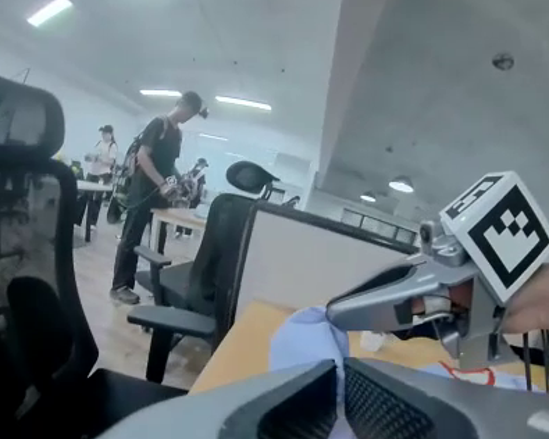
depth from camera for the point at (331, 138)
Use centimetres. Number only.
287.0
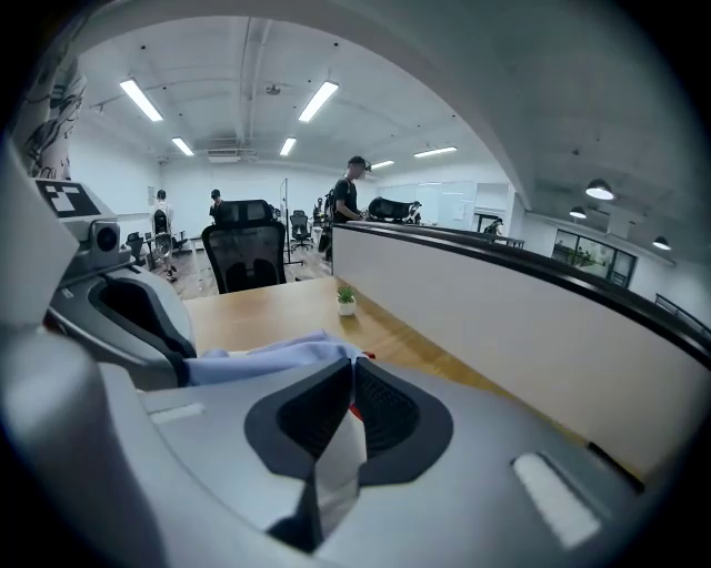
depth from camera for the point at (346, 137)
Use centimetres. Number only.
415.8
